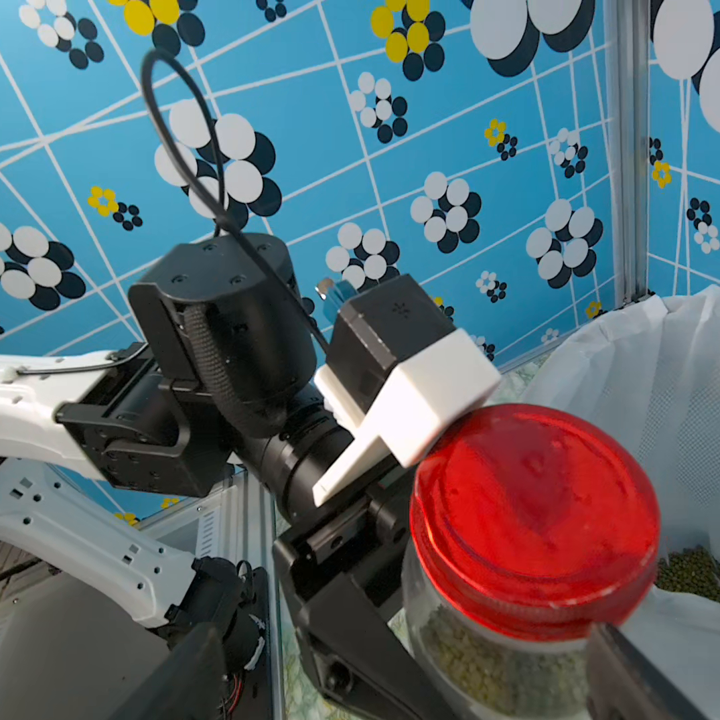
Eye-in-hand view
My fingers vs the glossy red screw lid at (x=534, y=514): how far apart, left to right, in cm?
Right 3.3 centimeters
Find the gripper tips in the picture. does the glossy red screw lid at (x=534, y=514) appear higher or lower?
Higher
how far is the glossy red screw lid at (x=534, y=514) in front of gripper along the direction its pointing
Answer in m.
0.021 meters
